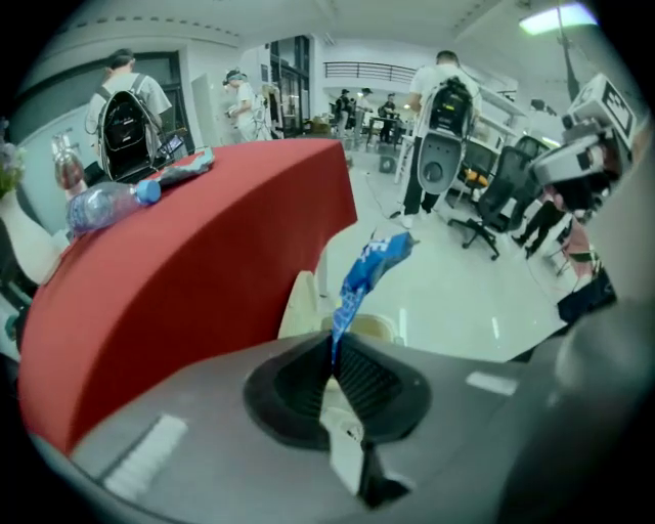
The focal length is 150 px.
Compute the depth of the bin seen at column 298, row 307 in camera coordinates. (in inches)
9.4 inches
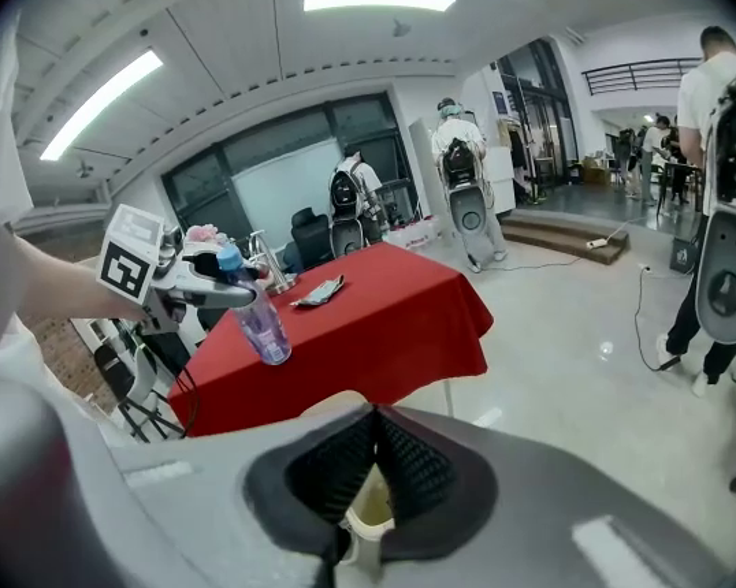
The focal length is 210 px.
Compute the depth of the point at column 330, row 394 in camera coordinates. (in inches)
17.6 inches
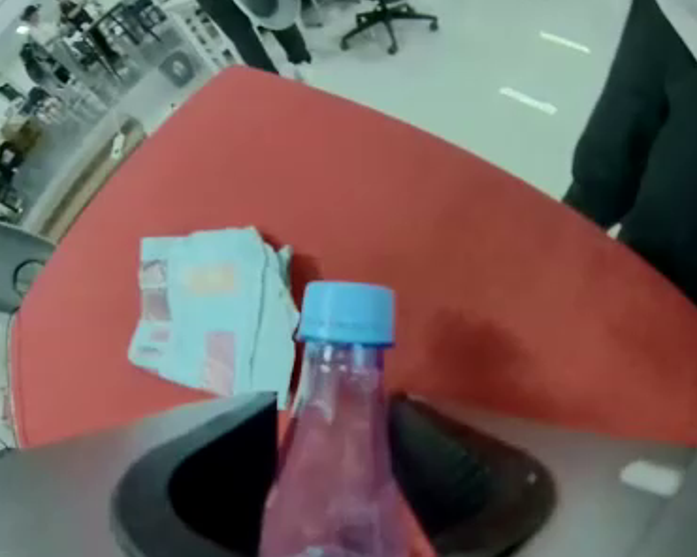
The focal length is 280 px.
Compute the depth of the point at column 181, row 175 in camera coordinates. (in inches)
10.4 inches
